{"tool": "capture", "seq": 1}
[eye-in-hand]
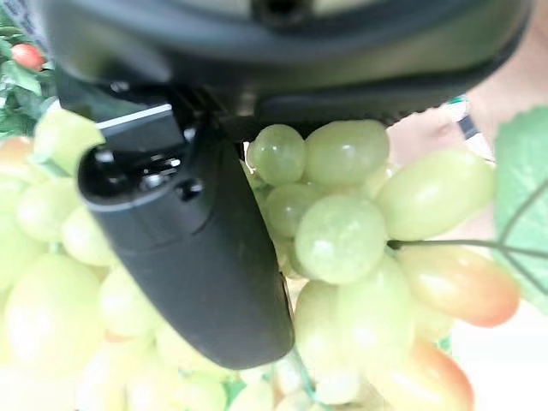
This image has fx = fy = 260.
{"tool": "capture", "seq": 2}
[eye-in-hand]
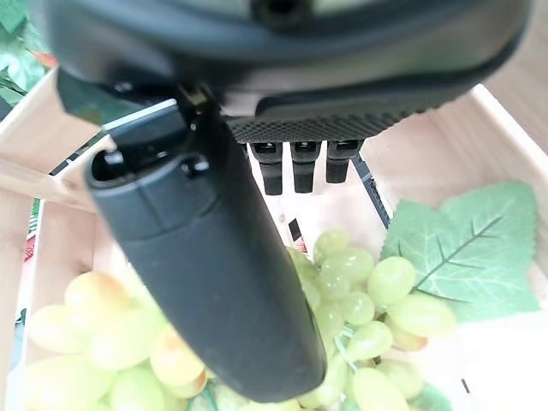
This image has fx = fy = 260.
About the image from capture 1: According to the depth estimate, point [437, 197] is 7.0 cm from the camera.
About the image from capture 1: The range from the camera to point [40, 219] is 8.3 cm.
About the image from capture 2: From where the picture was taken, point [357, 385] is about 12.8 cm away.
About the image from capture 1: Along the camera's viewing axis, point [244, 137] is 8.5 cm out.
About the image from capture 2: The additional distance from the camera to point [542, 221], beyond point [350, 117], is 6.3 cm.
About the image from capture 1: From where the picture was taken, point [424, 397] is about 7.5 cm away.
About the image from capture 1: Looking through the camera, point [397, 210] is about 7.6 cm away.
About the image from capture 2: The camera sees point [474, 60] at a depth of 4.8 cm.
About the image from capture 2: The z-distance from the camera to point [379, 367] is 15.3 cm.
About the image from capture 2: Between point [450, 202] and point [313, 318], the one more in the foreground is point [313, 318].
